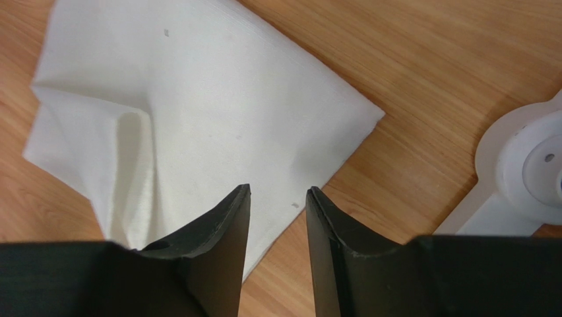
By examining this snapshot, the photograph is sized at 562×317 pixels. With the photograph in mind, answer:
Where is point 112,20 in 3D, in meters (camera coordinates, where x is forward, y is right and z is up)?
(0.226, -0.132, 0.109)

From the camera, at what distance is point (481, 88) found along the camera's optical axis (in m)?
0.159

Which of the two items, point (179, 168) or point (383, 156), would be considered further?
point (179, 168)

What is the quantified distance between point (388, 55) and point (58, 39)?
27.3cm

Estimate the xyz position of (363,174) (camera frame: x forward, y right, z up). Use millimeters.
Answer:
(190, 58, -12)

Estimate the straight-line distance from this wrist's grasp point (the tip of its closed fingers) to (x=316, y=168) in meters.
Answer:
0.058

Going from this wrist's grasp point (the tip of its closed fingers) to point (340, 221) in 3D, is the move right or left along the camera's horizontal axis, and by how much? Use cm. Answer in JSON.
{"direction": "right", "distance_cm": 2.2}

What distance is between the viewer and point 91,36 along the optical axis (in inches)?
9.28

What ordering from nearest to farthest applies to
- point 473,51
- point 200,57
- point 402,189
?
1. point 473,51
2. point 402,189
3. point 200,57

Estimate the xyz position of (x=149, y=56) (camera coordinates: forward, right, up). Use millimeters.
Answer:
(222, -101, 79)

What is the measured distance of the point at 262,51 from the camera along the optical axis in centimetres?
19.0

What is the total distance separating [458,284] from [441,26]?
0.561 feet

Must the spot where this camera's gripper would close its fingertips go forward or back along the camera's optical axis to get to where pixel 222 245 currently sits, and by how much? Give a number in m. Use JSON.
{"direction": "back", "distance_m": 0.066}

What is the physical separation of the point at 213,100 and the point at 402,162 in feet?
0.456

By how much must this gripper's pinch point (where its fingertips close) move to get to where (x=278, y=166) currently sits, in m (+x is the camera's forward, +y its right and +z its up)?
(0.059, 0.001, 0.011)

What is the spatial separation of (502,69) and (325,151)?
10.9cm

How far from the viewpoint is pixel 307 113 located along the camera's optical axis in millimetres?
193

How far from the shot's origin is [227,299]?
0.092 meters

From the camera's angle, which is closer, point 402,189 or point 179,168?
point 402,189

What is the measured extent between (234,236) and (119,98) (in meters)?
0.199

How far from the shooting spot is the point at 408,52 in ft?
0.546

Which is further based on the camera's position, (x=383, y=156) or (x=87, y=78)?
(x=87, y=78)

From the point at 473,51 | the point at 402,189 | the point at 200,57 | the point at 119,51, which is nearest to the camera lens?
the point at 473,51

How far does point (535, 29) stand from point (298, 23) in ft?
0.417

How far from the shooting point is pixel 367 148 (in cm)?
18.6

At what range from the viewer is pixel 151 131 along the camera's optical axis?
23.8 cm

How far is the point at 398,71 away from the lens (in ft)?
0.558
